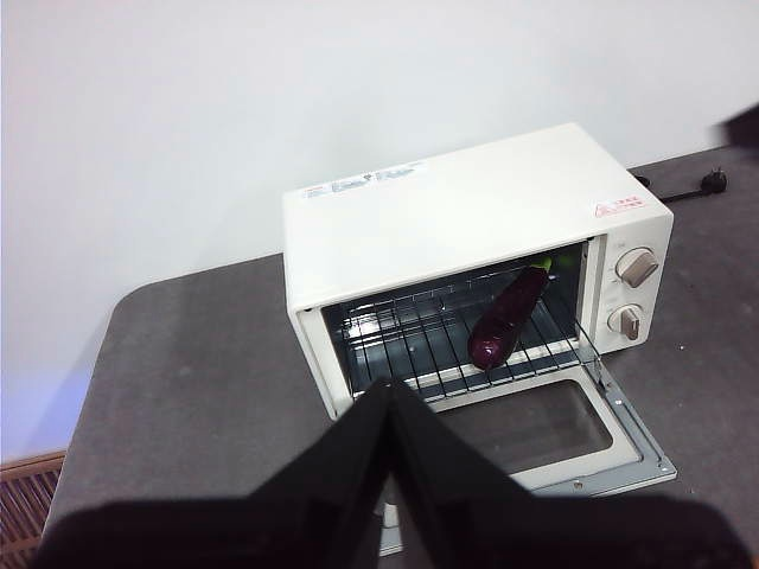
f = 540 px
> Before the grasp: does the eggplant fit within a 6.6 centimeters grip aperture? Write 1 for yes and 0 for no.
1
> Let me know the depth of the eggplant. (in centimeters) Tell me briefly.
52.8 centimeters, roughly.
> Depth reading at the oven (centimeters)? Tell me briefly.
It's 50.7 centimeters away.
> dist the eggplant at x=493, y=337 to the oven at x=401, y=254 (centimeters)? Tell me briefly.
Approximately 12.3 centimeters.
